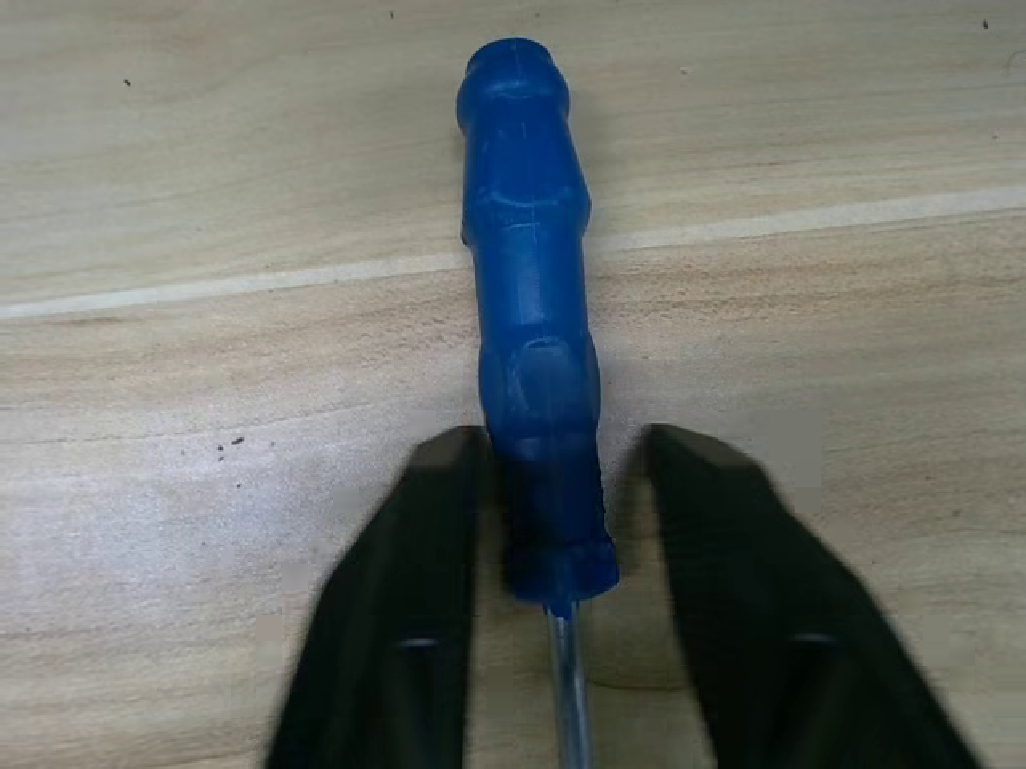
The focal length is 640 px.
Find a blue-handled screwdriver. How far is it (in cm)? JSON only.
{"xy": [525, 193], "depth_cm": 9.4}
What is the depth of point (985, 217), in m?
0.11
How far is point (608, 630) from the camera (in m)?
0.10
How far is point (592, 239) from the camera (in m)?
0.12
